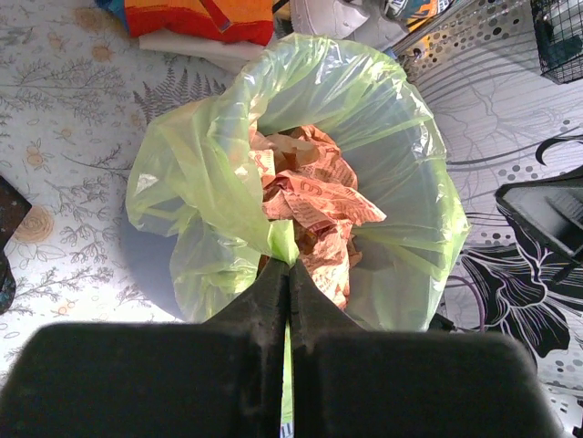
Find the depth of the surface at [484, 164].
31.7 inches from the camera.
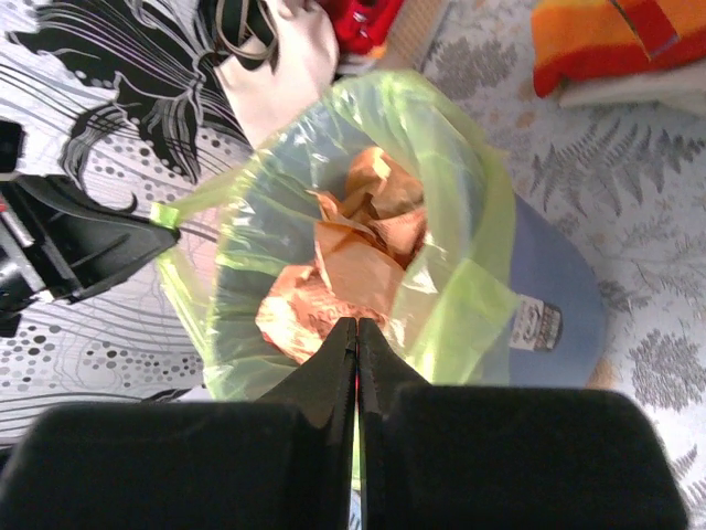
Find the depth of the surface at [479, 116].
21.7 inches from the camera.
